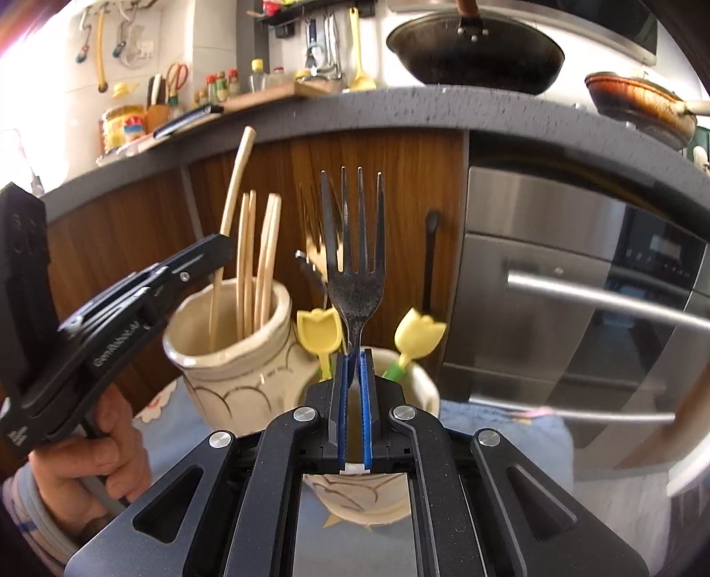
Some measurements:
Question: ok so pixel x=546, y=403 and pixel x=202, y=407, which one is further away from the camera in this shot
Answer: Of the two, pixel x=546, y=403 and pixel x=202, y=407, the farther is pixel x=546, y=403.

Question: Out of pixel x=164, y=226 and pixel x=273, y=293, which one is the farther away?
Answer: Between pixel x=164, y=226 and pixel x=273, y=293, the greater distance from the camera belongs to pixel x=164, y=226.

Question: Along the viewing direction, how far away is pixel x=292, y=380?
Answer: The distance from the camera to pixel x=292, y=380 is 14.4 centimetres.

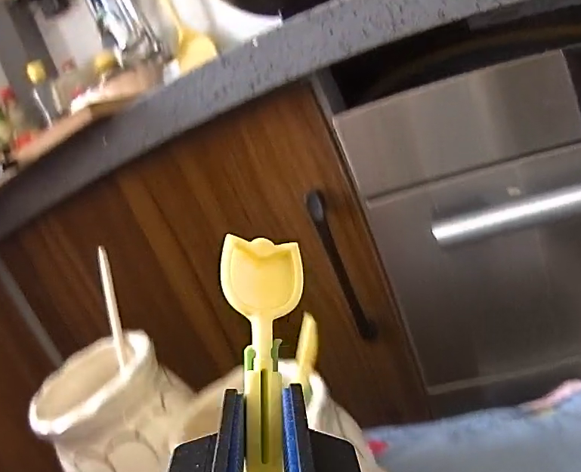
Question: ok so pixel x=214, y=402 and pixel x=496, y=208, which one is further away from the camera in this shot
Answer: Of the two, pixel x=214, y=402 and pixel x=496, y=208, the farther is pixel x=496, y=208.

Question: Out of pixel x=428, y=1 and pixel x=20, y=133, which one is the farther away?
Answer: Between pixel x=428, y=1 and pixel x=20, y=133, the greater distance from the camera belongs to pixel x=20, y=133.

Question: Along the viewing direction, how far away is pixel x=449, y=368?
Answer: The distance from the camera to pixel x=449, y=368 is 43.4 centimetres.

